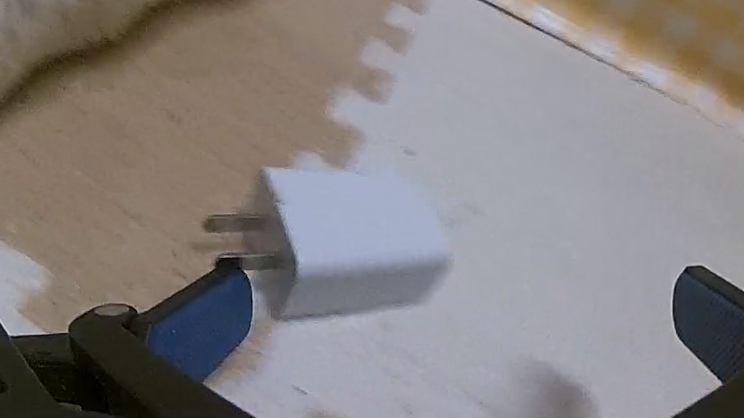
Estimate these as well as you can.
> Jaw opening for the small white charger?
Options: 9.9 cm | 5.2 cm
5.2 cm
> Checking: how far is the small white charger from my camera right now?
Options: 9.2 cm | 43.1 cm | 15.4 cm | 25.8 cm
15.4 cm
